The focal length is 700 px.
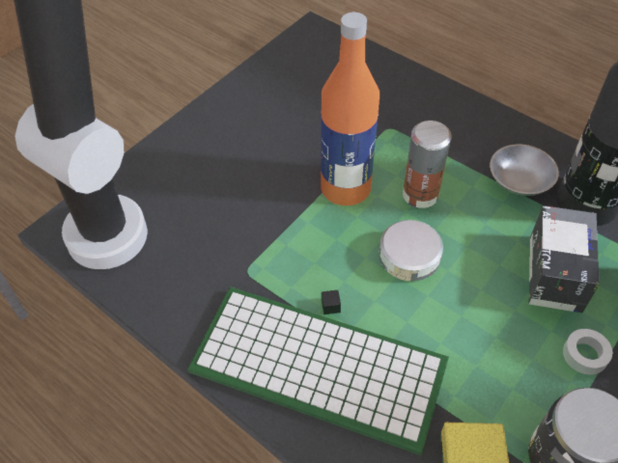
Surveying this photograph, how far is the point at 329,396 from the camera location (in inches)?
33.58

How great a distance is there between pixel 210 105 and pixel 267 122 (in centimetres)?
10.6

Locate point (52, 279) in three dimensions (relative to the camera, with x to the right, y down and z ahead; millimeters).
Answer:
(-759, 142, 2063)

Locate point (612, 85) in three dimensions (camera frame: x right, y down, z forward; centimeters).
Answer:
(36.5, -17.6, 85.8)

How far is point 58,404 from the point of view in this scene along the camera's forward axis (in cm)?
182.7

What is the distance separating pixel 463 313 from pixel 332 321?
0.176m

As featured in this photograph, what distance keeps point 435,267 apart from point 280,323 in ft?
0.736

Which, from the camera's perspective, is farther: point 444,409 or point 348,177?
point 348,177

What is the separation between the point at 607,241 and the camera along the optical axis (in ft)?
3.296

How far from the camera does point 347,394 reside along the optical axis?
0.855m

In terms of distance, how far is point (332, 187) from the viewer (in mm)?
1026

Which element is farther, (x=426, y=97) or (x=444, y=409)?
(x=426, y=97)

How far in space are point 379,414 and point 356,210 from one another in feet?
1.058

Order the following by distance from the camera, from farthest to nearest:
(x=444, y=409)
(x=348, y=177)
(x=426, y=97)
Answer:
1. (x=426, y=97)
2. (x=348, y=177)
3. (x=444, y=409)

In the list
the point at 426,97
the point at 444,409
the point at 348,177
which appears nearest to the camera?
the point at 444,409

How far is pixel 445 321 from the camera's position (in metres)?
0.930

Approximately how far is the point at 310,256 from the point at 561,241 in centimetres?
33.3

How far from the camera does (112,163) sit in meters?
0.872

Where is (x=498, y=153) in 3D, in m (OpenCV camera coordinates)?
(0.287, -0.118, 1.075)

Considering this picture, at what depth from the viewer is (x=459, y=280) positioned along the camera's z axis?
0.968 metres

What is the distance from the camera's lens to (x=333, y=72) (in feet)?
2.935

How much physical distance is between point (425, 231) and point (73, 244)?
487mm

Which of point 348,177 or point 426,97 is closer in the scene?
point 348,177
